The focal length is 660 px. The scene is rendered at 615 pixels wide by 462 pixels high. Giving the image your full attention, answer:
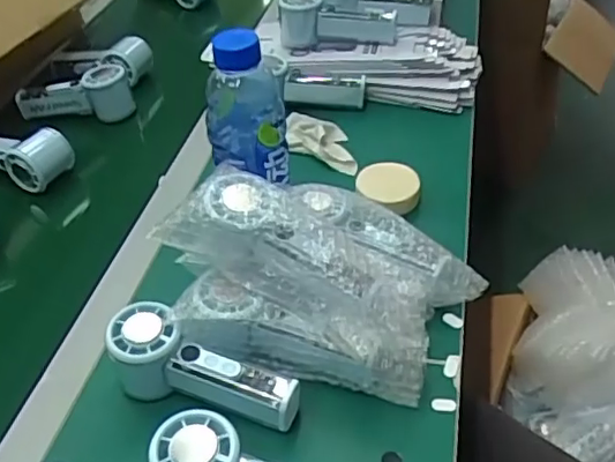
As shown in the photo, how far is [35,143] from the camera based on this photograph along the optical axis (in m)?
0.717

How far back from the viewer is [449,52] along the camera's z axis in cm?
83.8

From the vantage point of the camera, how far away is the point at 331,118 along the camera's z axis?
31.92 inches

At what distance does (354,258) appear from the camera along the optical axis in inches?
19.39

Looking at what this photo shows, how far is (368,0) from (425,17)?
0.084 m

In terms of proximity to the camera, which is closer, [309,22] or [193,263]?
[193,263]

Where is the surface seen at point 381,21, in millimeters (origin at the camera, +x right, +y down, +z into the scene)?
(92, -263, 830)

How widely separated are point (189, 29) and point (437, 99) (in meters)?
0.510

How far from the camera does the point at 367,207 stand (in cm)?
58.6

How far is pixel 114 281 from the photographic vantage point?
0.657 meters

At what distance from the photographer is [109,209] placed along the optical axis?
96.6 cm

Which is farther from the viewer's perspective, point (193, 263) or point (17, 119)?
point (17, 119)

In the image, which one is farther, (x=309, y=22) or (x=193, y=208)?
(x=309, y=22)

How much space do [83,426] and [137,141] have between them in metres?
0.494

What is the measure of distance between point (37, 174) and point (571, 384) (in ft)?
2.315

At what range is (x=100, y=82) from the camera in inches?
32.52

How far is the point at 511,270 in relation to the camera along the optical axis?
194.3 cm

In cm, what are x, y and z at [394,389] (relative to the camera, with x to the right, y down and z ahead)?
(6.5, 11.9, 49.7)

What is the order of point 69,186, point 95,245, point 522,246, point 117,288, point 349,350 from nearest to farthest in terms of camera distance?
1. point 349,350
2. point 117,288
3. point 69,186
4. point 95,245
5. point 522,246

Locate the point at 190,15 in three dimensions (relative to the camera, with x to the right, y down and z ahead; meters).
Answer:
(-0.197, -0.363, 1.098)

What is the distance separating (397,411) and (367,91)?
0.452 meters

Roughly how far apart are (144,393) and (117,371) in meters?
0.030

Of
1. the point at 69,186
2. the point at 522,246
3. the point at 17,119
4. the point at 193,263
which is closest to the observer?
the point at 193,263
